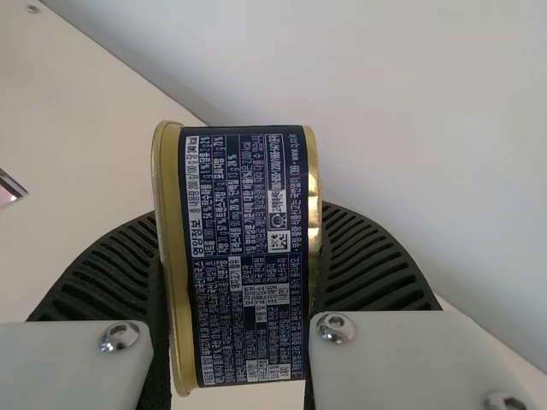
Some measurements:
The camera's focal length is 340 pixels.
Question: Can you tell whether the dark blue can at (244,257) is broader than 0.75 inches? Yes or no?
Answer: Yes.

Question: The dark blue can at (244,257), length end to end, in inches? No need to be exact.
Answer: 3 inches.

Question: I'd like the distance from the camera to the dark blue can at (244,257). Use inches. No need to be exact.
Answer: 4 inches.

